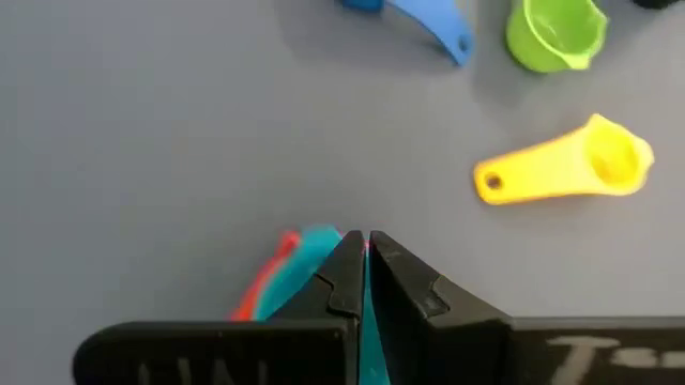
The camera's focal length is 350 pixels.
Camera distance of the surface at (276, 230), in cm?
approx. 21.9 cm
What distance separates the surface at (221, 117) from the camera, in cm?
approx. 22.6 cm
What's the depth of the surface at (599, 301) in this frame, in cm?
approx. 25.3 cm
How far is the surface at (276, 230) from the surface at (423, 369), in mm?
approx. 168 mm
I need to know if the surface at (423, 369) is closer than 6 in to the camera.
yes
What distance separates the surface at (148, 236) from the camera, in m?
approx. 0.204 m
